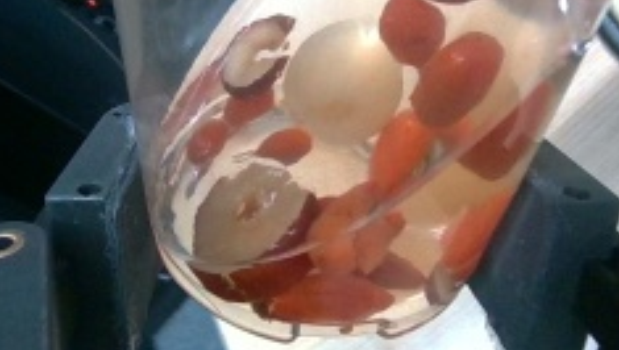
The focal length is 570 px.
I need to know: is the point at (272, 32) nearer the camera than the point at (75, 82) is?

Yes.

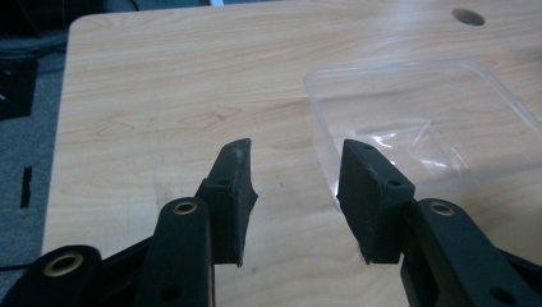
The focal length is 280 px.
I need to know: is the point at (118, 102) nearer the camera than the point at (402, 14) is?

Yes.

